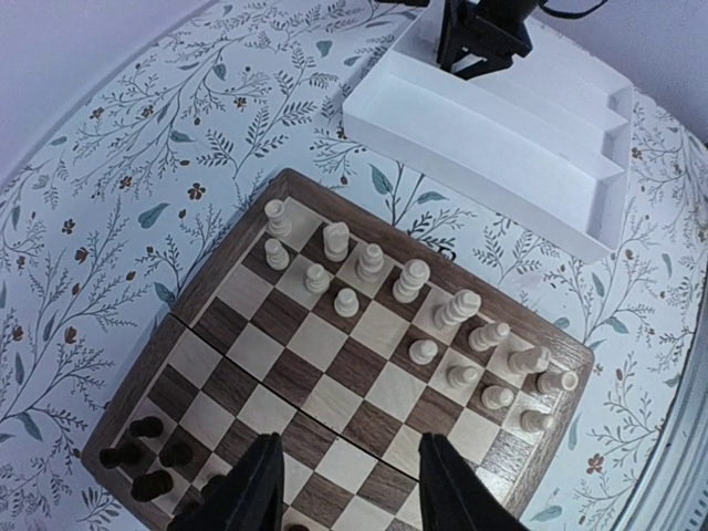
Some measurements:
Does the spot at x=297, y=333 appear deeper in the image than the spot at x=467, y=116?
no

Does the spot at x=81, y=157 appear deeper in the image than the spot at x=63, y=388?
yes

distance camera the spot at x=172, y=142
The spot at x=172, y=142 appears at a camera distance of 0.328 m.

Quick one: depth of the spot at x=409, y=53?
Along the camera's viewing axis, the spot at x=409, y=53 is 0.370 m out.

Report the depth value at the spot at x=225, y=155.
The spot at x=225, y=155 appears at a camera distance of 0.322 m.

